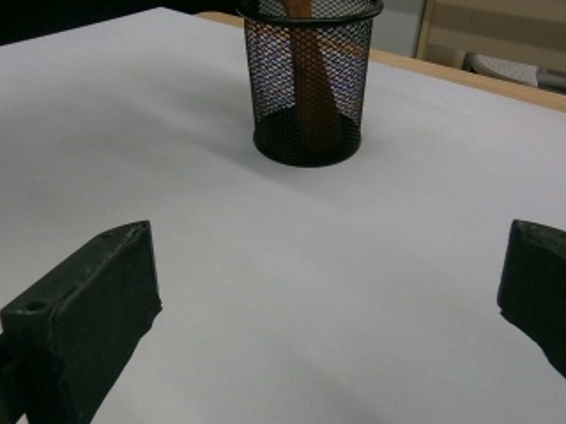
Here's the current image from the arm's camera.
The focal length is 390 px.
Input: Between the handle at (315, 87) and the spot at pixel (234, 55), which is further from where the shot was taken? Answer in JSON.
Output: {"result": "spot at pixel (234, 55)"}
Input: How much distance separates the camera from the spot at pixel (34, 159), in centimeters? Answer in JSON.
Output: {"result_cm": 28.6}
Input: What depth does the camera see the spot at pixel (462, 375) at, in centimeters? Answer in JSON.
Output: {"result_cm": 15.7}
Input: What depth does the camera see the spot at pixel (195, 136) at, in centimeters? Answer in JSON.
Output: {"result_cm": 30.7}
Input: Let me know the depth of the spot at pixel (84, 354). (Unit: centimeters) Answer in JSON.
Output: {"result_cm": 6.6}
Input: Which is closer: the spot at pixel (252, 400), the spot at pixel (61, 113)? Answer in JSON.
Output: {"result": "spot at pixel (252, 400)"}
